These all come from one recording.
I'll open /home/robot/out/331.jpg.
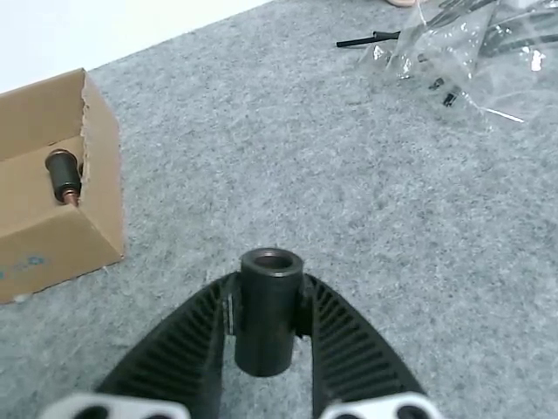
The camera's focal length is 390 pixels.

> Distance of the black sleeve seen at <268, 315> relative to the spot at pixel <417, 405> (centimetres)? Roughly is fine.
Approximately 6 centimetres.
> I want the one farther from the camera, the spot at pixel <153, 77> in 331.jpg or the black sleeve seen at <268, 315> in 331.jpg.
The spot at pixel <153, 77> in 331.jpg.
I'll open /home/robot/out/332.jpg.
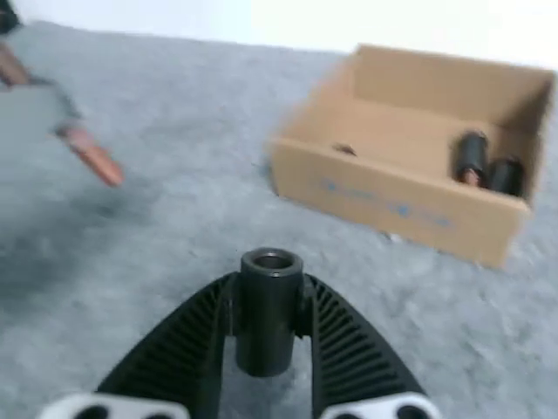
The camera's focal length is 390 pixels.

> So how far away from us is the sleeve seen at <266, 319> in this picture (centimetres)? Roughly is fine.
Approximately 12 centimetres.
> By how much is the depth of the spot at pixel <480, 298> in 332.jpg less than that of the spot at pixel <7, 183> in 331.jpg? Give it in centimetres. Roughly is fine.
9 centimetres.
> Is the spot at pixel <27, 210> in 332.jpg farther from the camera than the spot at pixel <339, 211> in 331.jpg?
Yes.
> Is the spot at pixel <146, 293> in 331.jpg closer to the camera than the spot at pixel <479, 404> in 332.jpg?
No.
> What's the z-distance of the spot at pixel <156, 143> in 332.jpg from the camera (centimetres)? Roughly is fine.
Approximately 35 centimetres.
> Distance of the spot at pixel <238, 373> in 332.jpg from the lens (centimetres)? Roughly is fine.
Approximately 20 centimetres.
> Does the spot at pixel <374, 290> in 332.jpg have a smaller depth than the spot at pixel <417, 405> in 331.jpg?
No.
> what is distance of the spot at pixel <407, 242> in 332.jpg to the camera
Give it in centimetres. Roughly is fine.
Approximately 25 centimetres.
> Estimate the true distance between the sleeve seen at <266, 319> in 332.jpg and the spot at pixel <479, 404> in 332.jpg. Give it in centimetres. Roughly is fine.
Approximately 12 centimetres.
